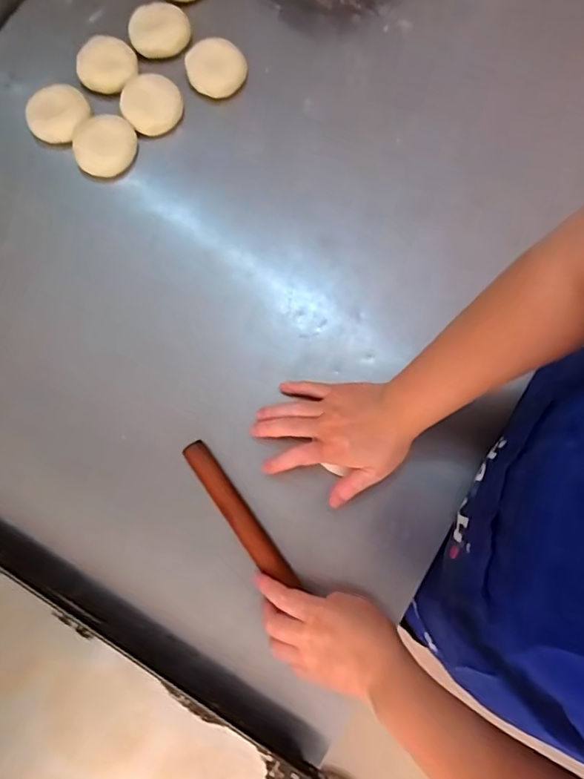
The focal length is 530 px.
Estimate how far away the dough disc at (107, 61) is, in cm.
65.3
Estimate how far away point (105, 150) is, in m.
0.610
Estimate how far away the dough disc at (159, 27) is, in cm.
65.8
